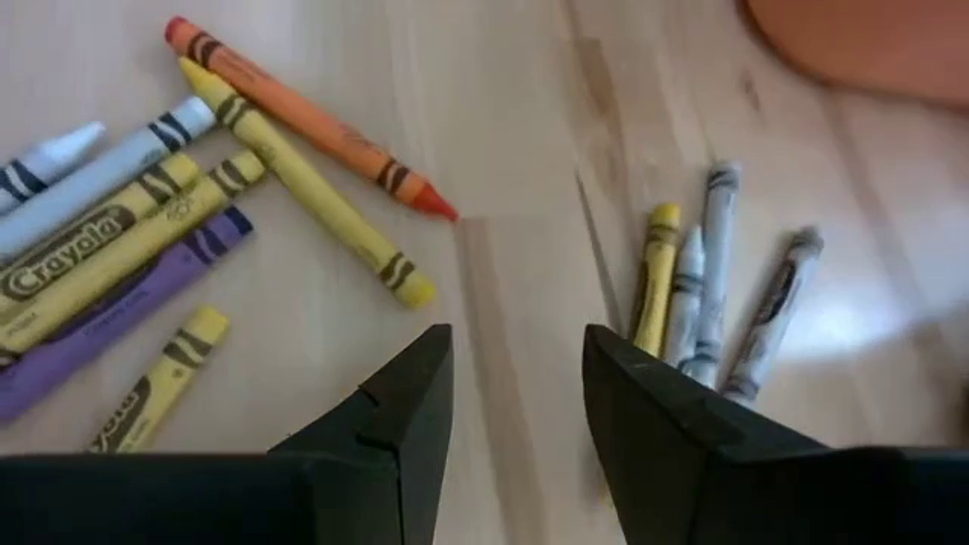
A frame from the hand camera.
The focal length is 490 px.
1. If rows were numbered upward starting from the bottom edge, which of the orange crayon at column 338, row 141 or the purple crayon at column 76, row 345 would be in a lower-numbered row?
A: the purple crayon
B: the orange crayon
A
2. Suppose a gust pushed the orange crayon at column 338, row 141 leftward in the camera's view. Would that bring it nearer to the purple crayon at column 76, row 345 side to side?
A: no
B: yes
B
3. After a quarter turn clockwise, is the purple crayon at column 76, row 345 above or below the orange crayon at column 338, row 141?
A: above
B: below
A
